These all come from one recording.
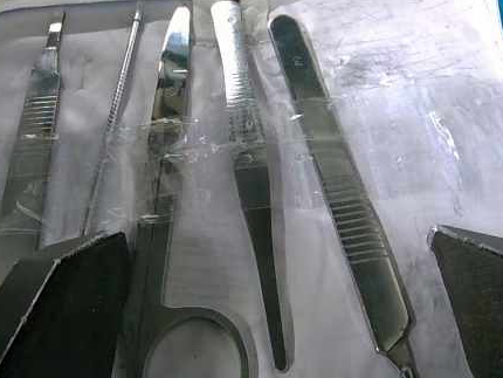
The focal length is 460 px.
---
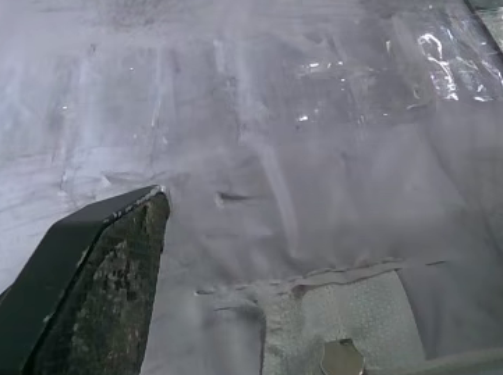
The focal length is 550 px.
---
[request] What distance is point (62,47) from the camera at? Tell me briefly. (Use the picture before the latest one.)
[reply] Roughly 14.2cm from the viewpoint.
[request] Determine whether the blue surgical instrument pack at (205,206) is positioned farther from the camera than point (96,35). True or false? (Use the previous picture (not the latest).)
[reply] false
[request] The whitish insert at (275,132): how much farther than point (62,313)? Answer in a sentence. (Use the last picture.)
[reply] The whitish insert at (275,132) is 5.8cm farther back.
